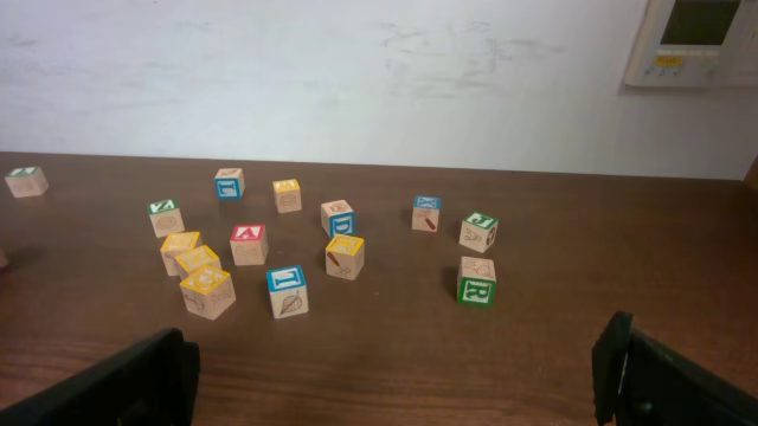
**Question:** Looking at the gripper, is the cube @ x=286, y=278 off to its left or its right? Answer in a sentence.
**Answer:** Measured against the claw, the cube @ x=286, y=278 lies left.

**Question:** The cube @ x=286, y=278 — how far ahead of the fingertips along the approach axis? Answer in a sentence.
**Answer:** The forward distance from the fingertips along the tool axis to the cube @ x=286, y=278 is 203 millimetres.

